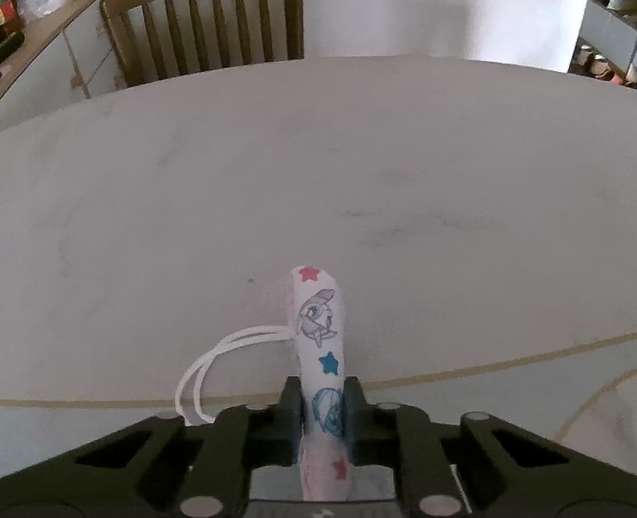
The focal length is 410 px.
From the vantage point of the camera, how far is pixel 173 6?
0.770 meters

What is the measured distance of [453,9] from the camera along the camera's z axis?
89.5cm

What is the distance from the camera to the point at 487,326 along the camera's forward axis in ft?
0.624

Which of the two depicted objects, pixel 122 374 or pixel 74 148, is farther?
pixel 74 148

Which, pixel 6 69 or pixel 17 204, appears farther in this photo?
pixel 6 69

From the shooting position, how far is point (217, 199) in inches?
9.86

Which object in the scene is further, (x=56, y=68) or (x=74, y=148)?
(x=56, y=68)

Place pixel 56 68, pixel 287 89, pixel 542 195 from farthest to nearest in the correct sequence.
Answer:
pixel 56 68
pixel 287 89
pixel 542 195

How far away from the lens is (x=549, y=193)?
0.245 meters

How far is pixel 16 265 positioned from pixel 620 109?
0.563 metres

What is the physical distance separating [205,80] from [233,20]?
2.043 feet

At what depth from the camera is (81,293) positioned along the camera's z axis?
8.46 inches

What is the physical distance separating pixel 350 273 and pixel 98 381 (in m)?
0.144

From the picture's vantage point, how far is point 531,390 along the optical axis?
16.8 cm

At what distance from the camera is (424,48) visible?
3.243 ft

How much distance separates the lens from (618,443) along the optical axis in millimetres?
146

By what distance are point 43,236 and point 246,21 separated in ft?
2.579

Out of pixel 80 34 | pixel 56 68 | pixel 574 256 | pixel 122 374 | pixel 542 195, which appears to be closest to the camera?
pixel 122 374

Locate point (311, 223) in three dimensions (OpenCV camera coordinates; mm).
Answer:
(-4, -20, 234)

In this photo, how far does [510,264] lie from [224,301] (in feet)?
0.515

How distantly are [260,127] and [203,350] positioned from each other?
0.581 feet

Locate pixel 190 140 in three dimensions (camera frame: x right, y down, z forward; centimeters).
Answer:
(-9.7, -9.1, 29.1)

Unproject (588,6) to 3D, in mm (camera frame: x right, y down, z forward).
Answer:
(1816, -1773, 1921)
